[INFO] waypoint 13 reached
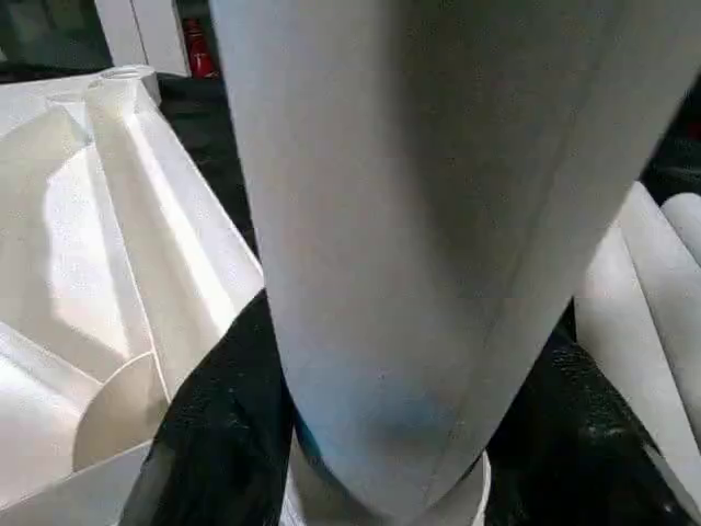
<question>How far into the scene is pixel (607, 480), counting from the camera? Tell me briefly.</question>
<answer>It's about 0.060 meters away.</answer>
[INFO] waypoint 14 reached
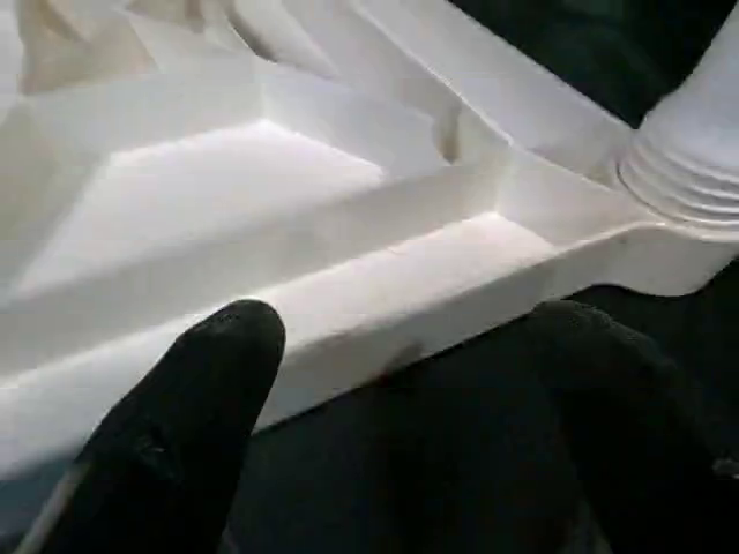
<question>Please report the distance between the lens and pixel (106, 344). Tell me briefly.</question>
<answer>Pixel (106, 344) sits about 0.169 meters away.</answer>
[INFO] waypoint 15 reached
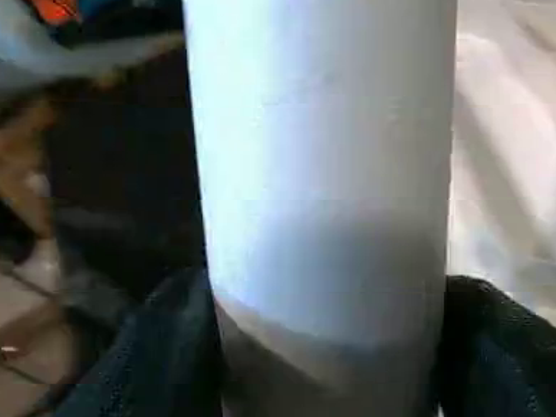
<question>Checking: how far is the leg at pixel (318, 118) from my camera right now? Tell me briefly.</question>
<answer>About 0.076 meters from the camera.</answer>
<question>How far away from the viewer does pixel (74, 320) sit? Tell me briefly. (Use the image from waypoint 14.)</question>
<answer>Close to 0.165 meters.</answer>
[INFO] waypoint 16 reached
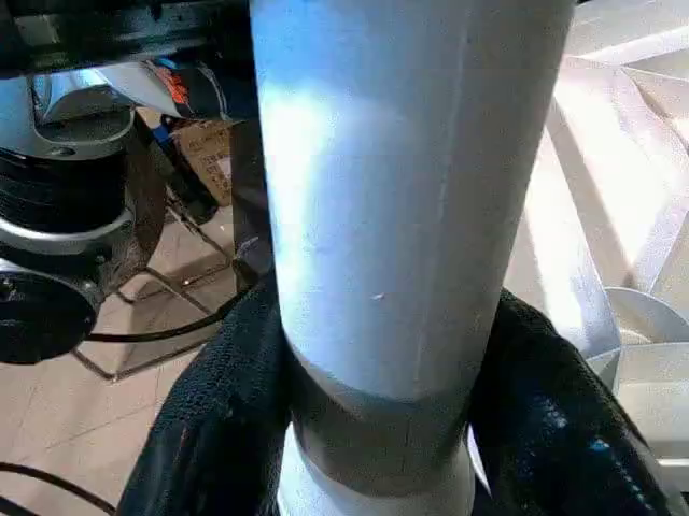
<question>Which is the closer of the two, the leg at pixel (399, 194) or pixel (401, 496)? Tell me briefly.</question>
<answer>The leg at pixel (399, 194) is the nearer one.</answer>
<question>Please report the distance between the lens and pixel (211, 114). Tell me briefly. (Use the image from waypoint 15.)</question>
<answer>I'd estimate 0.084 meters.</answer>
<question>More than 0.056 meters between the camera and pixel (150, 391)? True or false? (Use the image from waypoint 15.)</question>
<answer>true</answer>
